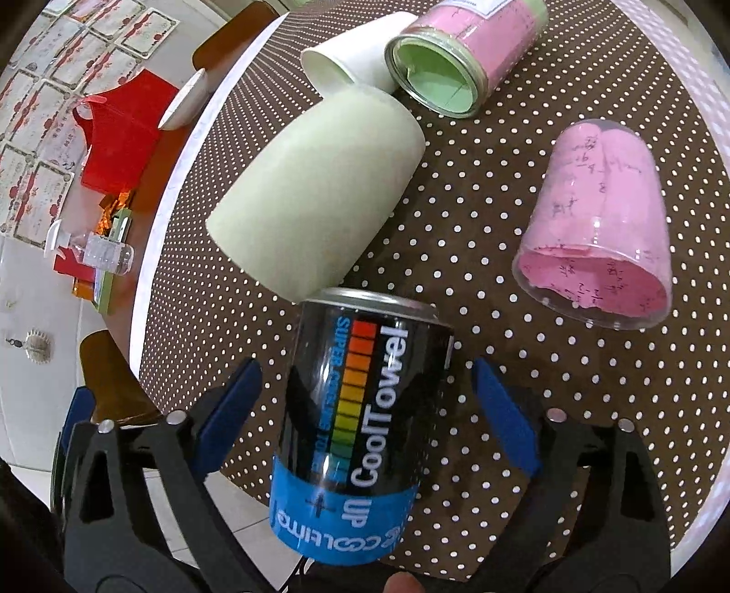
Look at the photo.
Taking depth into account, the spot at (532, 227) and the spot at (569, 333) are 62 millimeters apart.
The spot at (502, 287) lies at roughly 126 millimeters from the camera.
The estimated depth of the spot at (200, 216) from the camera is 278 millimeters.
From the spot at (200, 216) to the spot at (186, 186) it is 104 millimeters.
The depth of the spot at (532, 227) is 81 millimeters.
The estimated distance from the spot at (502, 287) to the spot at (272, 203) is 112 millimeters.
